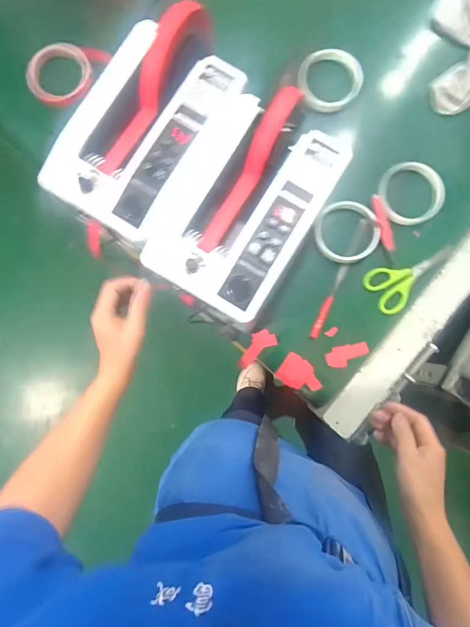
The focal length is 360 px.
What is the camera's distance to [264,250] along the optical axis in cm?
35.2

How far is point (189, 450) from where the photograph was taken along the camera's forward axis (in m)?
0.467

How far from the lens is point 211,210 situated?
37.4 centimetres

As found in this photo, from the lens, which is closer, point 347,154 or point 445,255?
point 347,154

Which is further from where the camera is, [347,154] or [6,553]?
[347,154]

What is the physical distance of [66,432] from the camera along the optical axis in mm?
350

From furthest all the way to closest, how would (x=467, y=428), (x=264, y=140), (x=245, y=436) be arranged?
(x=467, y=428) → (x=245, y=436) → (x=264, y=140)

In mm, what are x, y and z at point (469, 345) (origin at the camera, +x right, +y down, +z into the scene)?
(327, 45, 498)

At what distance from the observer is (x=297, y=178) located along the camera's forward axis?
0.362 metres

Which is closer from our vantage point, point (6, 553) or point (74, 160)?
point (6, 553)

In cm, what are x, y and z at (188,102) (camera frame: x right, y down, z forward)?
(-4.8, -21.9, 37.0)

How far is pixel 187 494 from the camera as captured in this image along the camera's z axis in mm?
396

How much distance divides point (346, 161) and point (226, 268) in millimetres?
166

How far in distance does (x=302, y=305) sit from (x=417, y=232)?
19.5 centimetres

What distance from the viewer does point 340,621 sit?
18.7 centimetres

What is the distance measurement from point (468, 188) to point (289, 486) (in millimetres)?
484

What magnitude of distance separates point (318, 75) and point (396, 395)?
1.519 ft

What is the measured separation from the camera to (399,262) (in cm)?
51.0

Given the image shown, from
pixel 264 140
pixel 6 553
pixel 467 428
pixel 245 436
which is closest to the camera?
pixel 6 553

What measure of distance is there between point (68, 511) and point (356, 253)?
0.448m

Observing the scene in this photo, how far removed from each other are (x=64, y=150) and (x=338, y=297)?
1.230 ft

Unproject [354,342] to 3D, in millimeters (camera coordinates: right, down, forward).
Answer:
(164, 40, 489)

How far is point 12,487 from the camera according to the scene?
1.052 feet
